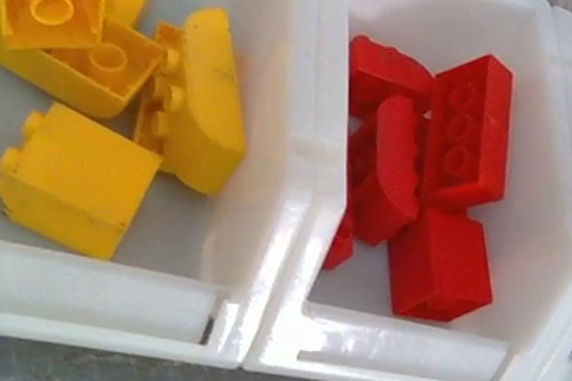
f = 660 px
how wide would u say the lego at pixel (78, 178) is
Somewhere near 4.2 cm.
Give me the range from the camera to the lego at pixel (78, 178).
Maybe 21.0 cm.
